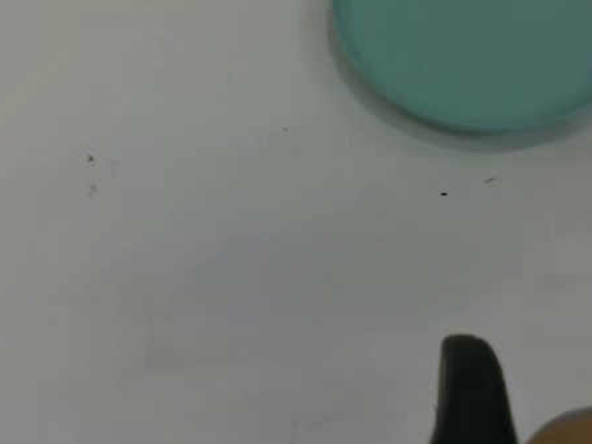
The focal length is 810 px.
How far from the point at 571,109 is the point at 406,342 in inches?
6.90

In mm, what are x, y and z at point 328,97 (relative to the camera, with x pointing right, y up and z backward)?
(20, 78, -503)

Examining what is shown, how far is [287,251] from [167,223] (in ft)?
0.239

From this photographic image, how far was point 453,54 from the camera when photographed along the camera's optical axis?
0.504 m

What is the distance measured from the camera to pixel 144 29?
536 mm

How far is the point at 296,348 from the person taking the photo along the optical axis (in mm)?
438

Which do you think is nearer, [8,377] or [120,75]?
[8,377]

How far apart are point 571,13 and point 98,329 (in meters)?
0.347

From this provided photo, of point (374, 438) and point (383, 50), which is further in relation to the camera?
point (383, 50)

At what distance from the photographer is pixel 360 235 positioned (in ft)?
1.517

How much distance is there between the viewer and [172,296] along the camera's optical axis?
456 mm

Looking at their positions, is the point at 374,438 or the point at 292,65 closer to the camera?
the point at 374,438

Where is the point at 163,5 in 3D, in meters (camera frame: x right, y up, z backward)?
(-0.088, 0.144, -0.543)

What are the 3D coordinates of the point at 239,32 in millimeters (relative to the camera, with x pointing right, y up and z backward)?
(-36, 124, -530)

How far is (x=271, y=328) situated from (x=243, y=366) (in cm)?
2.5

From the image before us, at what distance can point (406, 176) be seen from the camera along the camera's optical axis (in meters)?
0.476

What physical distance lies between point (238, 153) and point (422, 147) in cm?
11.1

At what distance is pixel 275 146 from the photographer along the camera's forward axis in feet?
1.613

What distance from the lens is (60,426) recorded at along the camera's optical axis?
43.1 centimetres

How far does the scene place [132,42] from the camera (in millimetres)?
532

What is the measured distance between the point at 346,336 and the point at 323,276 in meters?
0.037
